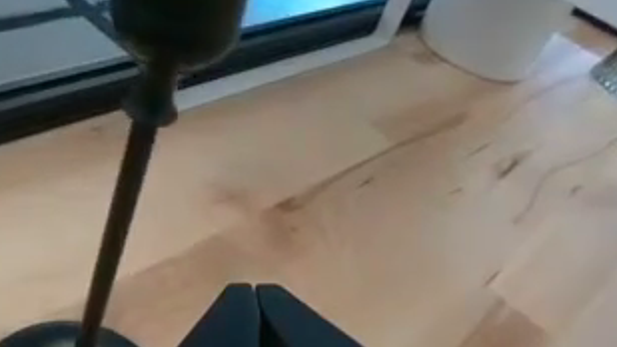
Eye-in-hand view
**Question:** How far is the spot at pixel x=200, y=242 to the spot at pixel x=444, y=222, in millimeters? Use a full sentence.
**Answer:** The distance from the spot at pixel x=200, y=242 to the spot at pixel x=444, y=222 is 142 millimeters.

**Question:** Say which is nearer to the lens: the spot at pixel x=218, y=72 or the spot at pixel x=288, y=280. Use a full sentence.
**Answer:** Of the spot at pixel x=218, y=72 and the spot at pixel x=288, y=280, the lower depth value goes to the spot at pixel x=288, y=280.

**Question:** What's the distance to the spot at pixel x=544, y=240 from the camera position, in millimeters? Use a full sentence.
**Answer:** From the viewpoint of this photo, the spot at pixel x=544, y=240 is 380 millimeters away.

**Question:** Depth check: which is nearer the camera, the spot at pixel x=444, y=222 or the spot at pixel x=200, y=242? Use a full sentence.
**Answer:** In this photo, of the spot at pixel x=444, y=222 and the spot at pixel x=200, y=242, the one closer to the camera is the spot at pixel x=200, y=242.

